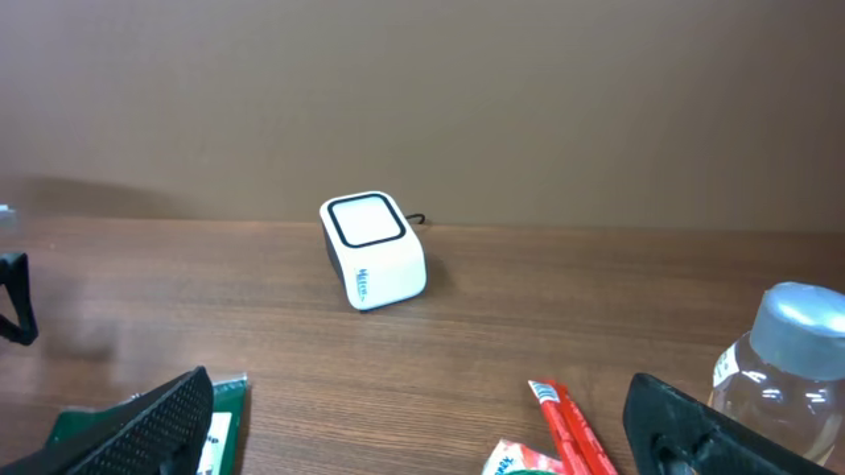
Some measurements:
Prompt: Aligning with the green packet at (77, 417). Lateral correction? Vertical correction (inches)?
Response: Just 10.6 inches left and 7.7 inches down.

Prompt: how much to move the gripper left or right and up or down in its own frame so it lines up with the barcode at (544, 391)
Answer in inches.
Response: To center the barcode at (544, 391) on the tool axis, the gripper moves 3.7 inches right and 6.5 inches down.

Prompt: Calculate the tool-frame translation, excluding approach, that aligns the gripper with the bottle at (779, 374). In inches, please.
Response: To center the bottle at (779, 374) on the tool axis, the gripper moves 5.4 inches right and 1.7 inches down.

